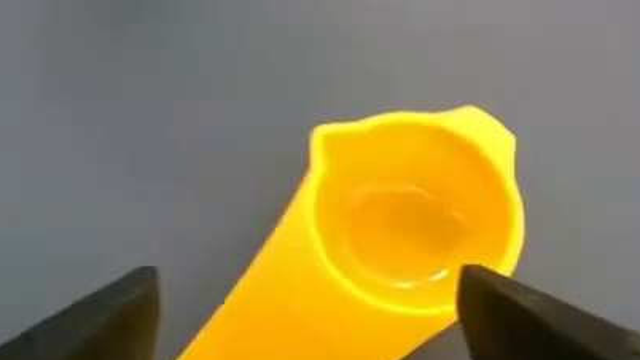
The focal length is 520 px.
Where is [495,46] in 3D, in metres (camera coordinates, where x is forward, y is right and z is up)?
(0.191, 0.061, 0.046)

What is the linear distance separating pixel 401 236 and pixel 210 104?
0.08 meters

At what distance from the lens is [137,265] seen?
0.504ft

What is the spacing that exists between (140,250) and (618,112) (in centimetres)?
16.2

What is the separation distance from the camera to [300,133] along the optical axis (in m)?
0.17

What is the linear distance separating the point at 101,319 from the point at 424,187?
9.2 cm

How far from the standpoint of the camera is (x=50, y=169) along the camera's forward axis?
165mm

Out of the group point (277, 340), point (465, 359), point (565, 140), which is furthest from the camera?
point (565, 140)

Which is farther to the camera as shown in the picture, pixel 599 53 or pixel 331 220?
pixel 599 53

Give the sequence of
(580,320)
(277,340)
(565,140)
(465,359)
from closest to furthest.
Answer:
1. (580,320)
2. (277,340)
3. (465,359)
4. (565,140)

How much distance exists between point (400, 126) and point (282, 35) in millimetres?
74

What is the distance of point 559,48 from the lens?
19.1 cm

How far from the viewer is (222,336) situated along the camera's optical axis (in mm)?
127

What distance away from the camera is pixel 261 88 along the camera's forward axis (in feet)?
0.59

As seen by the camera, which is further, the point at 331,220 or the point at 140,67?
the point at 140,67

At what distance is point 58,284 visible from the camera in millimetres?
150

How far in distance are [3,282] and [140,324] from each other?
0.09 m

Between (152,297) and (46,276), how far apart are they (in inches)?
2.95

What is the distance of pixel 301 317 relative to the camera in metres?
0.12

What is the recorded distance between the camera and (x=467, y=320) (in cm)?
10.6

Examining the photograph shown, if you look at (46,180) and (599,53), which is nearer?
(46,180)

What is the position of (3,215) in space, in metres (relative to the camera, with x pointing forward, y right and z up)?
(0.158, -0.101, -0.011)

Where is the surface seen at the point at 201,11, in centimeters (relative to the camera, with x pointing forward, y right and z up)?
(19.3, -4.4, 6.2)
